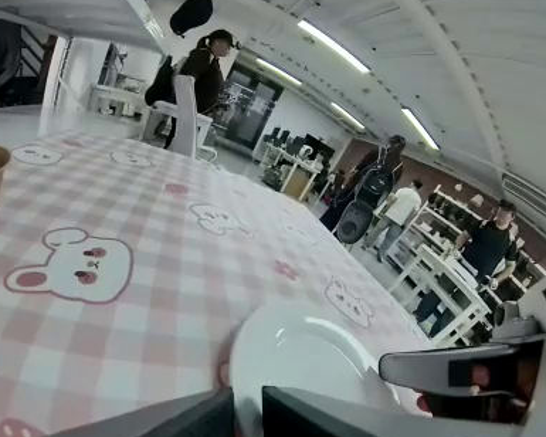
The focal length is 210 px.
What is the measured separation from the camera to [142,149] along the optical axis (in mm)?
423

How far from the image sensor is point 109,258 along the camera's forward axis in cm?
13.4

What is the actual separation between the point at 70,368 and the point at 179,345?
62 millimetres

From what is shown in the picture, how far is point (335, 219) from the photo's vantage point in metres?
2.508

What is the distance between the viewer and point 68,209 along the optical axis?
0.157 m

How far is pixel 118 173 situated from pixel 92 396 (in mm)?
301

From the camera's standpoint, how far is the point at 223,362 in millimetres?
107

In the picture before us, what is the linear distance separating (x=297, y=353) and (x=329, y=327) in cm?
4.1

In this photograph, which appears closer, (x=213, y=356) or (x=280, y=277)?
(x=213, y=356)

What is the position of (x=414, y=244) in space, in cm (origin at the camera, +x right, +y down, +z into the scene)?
(289.8, 39.4, 406.2)

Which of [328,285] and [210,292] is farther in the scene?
[328,285]

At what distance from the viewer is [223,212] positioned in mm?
321

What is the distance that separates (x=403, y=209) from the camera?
146.77 inches

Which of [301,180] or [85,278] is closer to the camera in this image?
[85,278]

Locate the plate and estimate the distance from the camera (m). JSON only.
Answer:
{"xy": [305, 356], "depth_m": 0.132}

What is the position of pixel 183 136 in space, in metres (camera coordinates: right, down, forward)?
(-0.399, -0.396, 0.961)

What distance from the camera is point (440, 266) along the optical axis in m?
1.691

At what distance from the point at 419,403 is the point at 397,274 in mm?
4577
